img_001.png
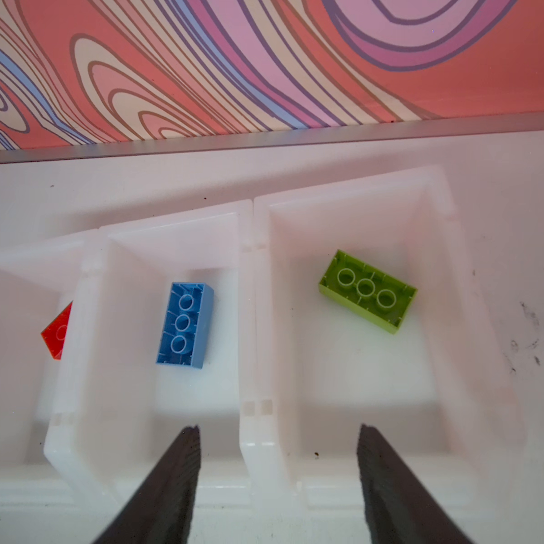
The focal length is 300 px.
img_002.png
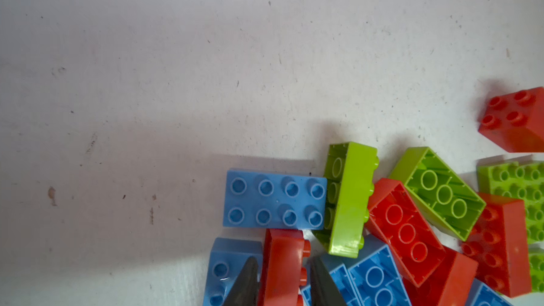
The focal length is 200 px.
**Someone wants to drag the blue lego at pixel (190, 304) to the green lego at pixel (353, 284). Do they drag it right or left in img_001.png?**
right

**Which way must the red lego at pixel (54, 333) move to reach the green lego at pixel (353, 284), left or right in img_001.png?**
right

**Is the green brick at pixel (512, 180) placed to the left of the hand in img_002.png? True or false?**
False

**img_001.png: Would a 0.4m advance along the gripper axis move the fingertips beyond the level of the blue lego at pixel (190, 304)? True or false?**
True

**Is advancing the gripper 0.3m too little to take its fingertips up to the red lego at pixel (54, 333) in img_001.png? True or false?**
False

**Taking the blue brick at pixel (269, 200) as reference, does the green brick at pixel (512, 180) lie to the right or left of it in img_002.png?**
right

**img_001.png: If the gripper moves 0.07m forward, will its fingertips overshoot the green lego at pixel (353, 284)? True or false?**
False

